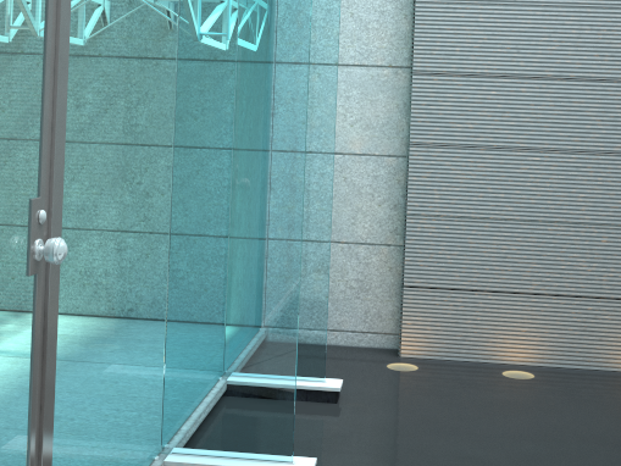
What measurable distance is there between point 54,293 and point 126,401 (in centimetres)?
69

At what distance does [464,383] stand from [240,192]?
67.1 inches

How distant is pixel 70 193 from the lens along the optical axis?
7.24 ft

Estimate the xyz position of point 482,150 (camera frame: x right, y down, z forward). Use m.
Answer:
(0.74, -0.36, 4.67)

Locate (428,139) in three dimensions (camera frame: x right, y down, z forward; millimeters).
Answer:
(515, -406, 4688)

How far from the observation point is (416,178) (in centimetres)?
470

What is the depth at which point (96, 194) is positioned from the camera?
2389mm

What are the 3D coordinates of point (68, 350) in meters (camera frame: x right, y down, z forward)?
(-0.50, 0.24, 2.28)

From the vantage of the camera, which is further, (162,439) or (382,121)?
(382,121)

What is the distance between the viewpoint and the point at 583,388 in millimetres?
4386

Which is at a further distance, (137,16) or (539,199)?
(539,199)

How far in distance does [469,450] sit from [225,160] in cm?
125

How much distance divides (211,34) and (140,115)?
44 centimetres

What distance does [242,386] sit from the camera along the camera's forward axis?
10.2 ft

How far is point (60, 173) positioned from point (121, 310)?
61 centimetres

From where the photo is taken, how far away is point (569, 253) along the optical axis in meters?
4.67

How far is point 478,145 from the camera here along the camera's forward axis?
15.3 ft

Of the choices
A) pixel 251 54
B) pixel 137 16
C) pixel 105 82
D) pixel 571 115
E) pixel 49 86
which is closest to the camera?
pixel 49 86

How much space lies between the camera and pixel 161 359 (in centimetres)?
310

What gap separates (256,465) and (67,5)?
4.99 ft

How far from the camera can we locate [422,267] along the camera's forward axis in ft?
15.5

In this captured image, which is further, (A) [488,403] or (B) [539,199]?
(B) [539,199]

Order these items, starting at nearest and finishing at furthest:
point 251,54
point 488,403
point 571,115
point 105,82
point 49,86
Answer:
point 49,86 < point 105,82 < point 251,54 < point 488,403 < point 571,115
